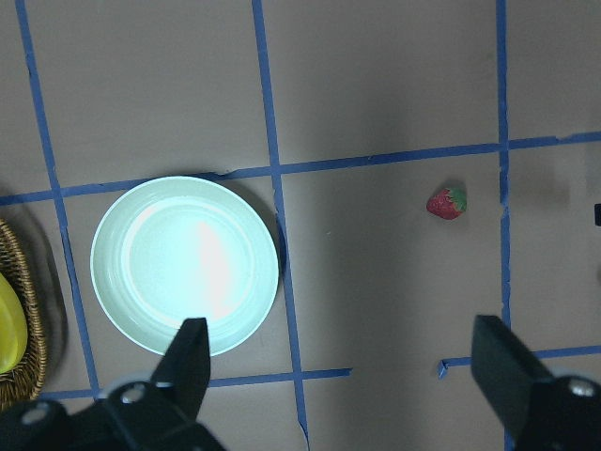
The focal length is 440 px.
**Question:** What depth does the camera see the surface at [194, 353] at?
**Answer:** 5.1 in

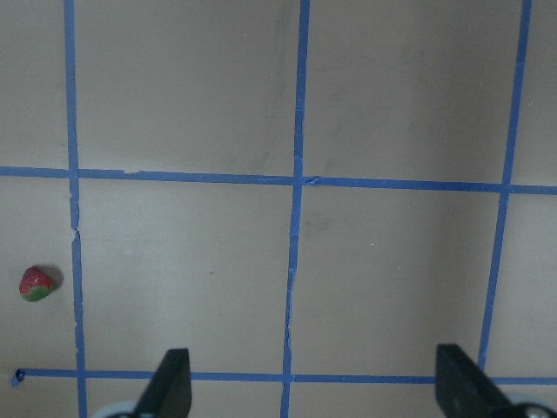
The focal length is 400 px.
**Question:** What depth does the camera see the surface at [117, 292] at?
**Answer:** 18.2 in

